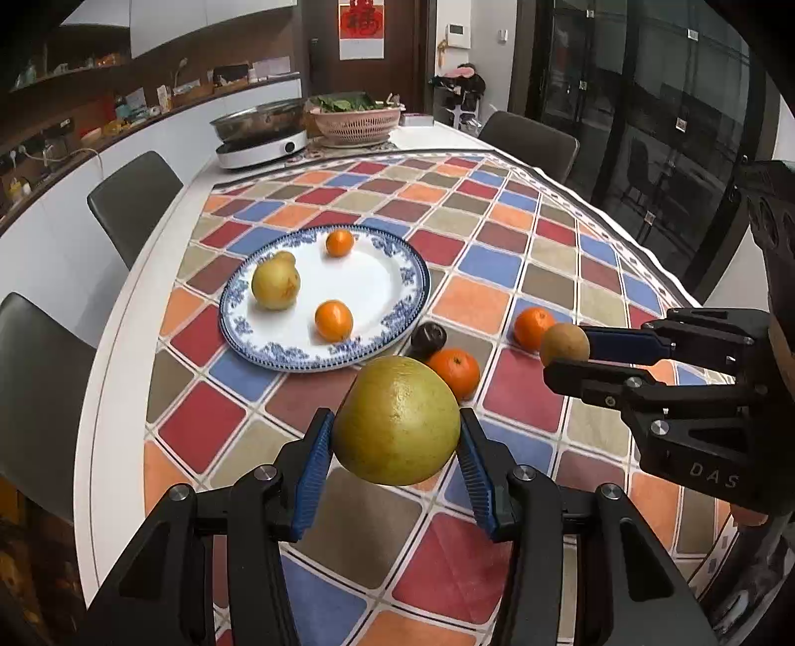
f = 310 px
(1) Could you tell me the width of the big yellow-green pomelo at pixel (396,429)?
[1] 1.6 inches
[2] 1.2 inches
[3] 0.8 inches
[4] 2.3 inches
Solution: 1
(2) Can you tell me which is farther away, the dark fruit at pixel (429,337) or the big yellow-green pomelo at pixel (396,429)?
[1] the dark fruit
[2] the big yellow-green pomelo
Solution: 1
